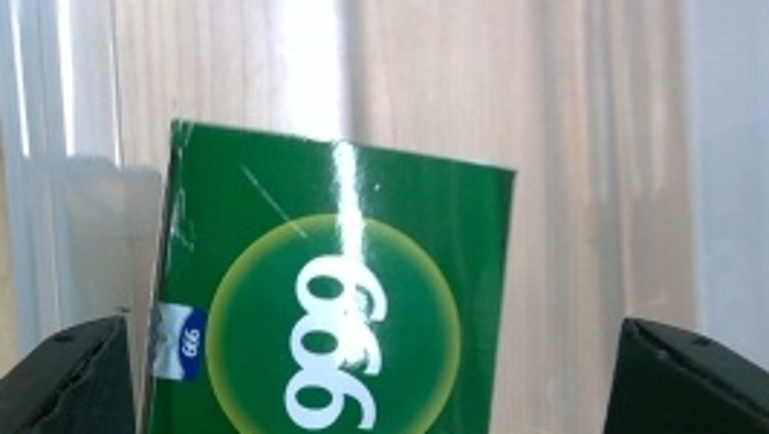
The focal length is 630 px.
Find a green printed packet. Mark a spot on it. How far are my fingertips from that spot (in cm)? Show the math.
Where the fingertips would meet: pixel (363, 348), depth: about 11.2 cm
Green printed packet: pixel (331, 302), depth: about 13.2 cm
Forward = object depth - fingertip depth = 13.2 - 11.2 = 2.0 cm
Right of the fingertips: about -0.5 cm
Down from the fingertips: about -0.9 cm
Total distance = sqrt(forward^2 + right^2 + down^2) = sqrt(2.0^2 + (-0.5)^2 + (-0.9)^2) = 2.2 cm
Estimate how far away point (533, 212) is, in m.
0.224
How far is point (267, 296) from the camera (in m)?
0.130
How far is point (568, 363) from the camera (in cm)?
22.7
